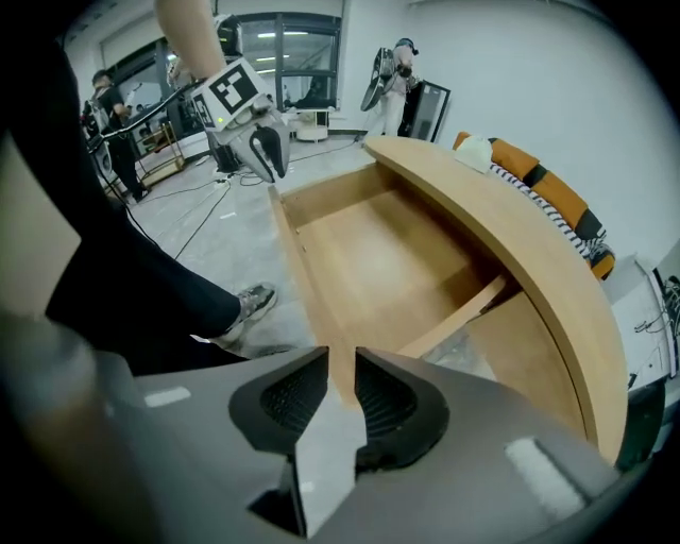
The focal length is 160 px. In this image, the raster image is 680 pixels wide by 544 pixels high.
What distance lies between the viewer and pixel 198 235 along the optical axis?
0.722 meters

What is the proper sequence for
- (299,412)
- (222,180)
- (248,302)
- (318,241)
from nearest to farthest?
(299,412)
(318,241)
(248,302)
(222,180)

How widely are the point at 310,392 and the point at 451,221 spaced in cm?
34.6

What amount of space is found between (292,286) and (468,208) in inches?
21.75

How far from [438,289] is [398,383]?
0.631 feet

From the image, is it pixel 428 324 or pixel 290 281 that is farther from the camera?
pixel 290 281

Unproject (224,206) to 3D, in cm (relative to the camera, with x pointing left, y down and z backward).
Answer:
(75.4, -41.8, -87.3)

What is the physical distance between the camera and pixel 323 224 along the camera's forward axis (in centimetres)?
32.2

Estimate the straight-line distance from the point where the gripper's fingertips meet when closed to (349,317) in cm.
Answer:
11.2

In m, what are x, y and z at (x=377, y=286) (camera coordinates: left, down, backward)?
(-0.055, 0.023, -0.234)

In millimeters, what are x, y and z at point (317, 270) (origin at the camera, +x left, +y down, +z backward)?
(39, -1, -265)

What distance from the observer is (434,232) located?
0.270 metres

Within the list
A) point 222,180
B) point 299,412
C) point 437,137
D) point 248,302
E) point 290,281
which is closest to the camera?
point 299,412

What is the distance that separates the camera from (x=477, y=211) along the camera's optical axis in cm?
16.2

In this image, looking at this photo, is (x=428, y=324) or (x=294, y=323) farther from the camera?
(x=294, y=323)

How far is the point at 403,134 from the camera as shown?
1.887 m

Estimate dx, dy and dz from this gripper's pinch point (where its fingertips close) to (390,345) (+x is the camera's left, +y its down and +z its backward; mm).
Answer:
(-70, 42, -81)

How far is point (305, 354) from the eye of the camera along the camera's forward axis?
0.308 feet

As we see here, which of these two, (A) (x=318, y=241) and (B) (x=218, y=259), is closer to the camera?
(A) (x=318, y=241)

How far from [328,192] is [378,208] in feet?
0.362

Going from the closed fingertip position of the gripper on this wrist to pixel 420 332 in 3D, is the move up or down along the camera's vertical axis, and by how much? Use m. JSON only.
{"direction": "down", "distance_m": 0.027}

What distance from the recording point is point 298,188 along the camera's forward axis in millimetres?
294

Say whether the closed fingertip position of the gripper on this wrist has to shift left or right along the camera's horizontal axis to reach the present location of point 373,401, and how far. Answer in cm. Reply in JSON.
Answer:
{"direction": "right", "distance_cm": 2.7}

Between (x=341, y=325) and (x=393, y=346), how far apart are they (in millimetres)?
74

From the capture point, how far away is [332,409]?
36.5cm

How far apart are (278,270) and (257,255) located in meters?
0.137

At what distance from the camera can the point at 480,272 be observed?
0.698ft
